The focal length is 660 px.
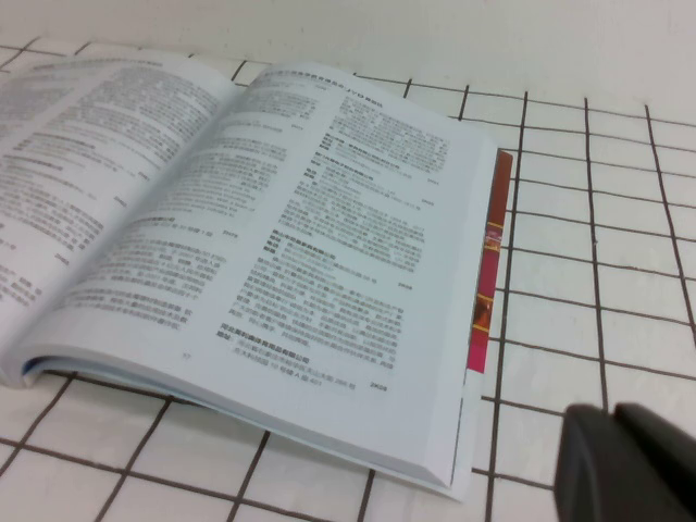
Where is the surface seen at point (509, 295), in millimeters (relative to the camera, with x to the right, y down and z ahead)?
(91, 11, 366)

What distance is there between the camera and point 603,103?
0.550 m

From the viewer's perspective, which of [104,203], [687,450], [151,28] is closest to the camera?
[687,450]

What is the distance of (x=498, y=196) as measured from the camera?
42.9cm

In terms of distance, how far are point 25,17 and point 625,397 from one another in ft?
1.963

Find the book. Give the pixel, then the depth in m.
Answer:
(272,251), 0.324 m

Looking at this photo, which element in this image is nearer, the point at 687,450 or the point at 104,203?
the point at 687,450

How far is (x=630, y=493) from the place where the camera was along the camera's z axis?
8.5 centimetres

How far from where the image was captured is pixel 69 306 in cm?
29.7

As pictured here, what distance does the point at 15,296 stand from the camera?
31.8cm

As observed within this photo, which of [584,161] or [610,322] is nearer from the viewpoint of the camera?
[610,322]

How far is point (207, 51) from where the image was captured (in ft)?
1.953

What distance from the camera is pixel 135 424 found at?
295mm

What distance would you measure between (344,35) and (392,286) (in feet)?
0.999

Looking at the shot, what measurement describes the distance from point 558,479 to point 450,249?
0.267 meters

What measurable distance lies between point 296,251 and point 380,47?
0.300 metres

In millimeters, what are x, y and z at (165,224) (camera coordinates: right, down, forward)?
(-91, -26, 334)

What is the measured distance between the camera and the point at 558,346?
0.342 meters
